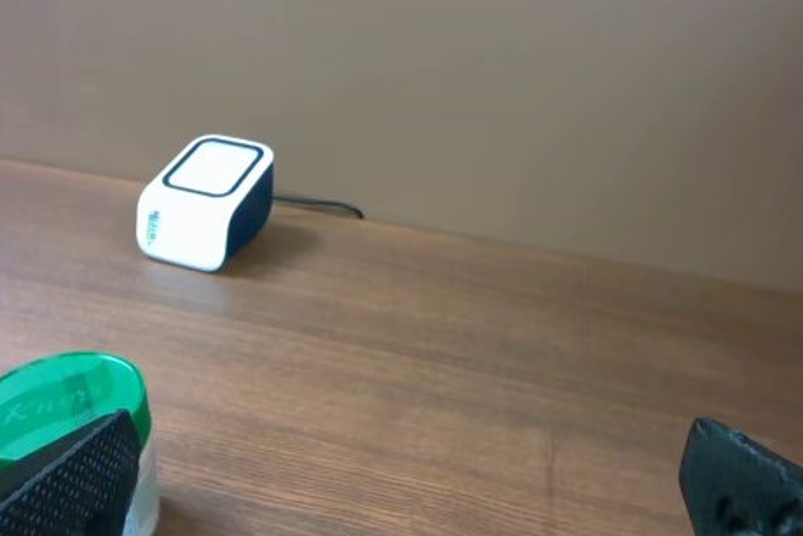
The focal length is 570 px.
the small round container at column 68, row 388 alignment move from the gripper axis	Left 14.4 centimeters; down 8.5 centimeters.
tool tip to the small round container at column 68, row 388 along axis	11.5 centimeters.
